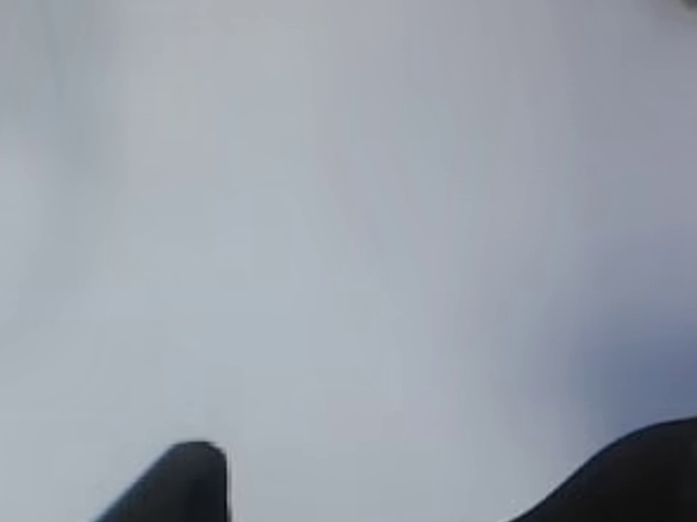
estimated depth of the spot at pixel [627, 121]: 13.5 inches
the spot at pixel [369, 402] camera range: 13.5 inches
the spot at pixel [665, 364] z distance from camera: 13.9 inches
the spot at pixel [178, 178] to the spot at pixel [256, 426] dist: 2.9 inches
